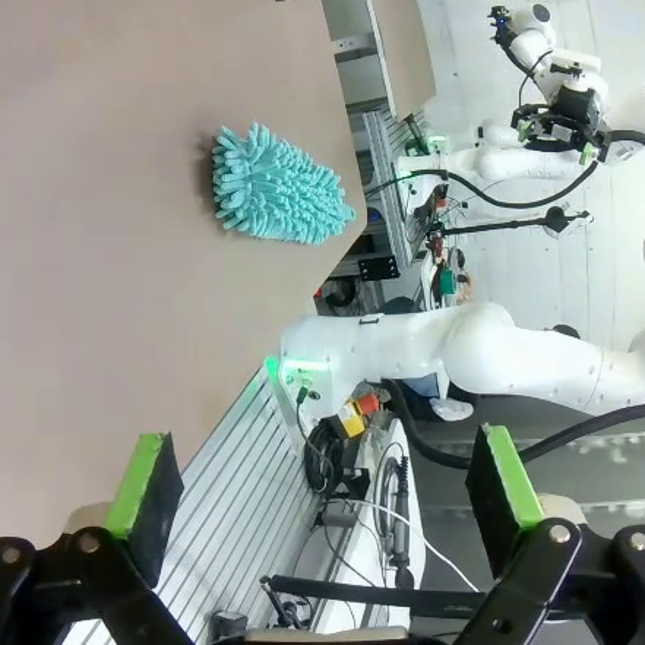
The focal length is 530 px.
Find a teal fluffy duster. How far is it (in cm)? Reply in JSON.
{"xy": [275, 195], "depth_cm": 55.7}
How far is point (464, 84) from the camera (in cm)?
288.6
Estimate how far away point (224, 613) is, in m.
0.68
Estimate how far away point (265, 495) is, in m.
0.84
